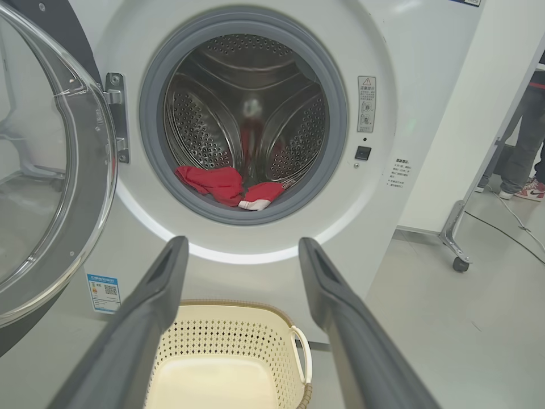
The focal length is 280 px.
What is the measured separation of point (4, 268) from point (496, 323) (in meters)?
1.18

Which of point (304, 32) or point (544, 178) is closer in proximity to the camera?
point (304, 32)

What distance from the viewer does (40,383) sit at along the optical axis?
1.441ft

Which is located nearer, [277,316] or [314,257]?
[314,257]

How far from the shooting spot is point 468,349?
29.15 inches

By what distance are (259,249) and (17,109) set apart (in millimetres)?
400

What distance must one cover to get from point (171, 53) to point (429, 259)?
3.830ft

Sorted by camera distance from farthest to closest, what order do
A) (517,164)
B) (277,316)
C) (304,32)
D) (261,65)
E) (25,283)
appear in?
1. (517,164)
2. (261,65)
3. (277,316)
4. (304,32)
5. (25,283)

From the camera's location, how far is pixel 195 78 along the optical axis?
2.383ft

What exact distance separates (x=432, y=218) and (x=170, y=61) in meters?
1.16

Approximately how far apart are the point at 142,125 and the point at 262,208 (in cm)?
24.4

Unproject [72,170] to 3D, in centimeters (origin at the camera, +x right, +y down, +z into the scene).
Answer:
(-24.7, -4.2, 31.9)

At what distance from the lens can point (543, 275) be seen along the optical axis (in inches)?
47.10

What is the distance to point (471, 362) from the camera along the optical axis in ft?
2.29

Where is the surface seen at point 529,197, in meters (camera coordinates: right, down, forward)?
(2.025, -0.055, 2.274)

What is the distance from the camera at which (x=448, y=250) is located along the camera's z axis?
1.24 meters

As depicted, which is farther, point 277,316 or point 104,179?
point 277,316

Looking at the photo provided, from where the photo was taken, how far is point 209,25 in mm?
380

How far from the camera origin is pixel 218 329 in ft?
1.76

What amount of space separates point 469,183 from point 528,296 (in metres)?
0.46

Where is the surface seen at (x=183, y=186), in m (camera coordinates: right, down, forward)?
(-0.156, -0.029, 0.473)

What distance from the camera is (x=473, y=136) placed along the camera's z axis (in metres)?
1.03

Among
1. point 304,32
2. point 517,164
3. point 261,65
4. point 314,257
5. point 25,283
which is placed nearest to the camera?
point 314,257
